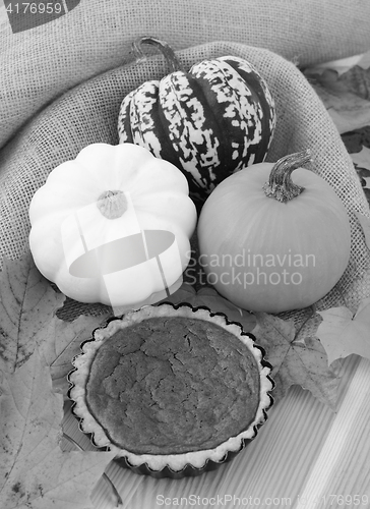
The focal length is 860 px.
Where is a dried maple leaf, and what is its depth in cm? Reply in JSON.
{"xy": [295, 359], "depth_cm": 53.6}
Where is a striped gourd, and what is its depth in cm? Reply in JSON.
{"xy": [201, 118], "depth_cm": 58.8}
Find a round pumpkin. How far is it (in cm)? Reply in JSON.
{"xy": [113, 227], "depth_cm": 54.7}
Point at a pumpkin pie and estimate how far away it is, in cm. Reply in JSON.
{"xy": [171, 389], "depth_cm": 51.0}
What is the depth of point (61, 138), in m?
0.615
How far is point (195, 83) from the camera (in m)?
0.599
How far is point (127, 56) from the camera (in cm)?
65.8
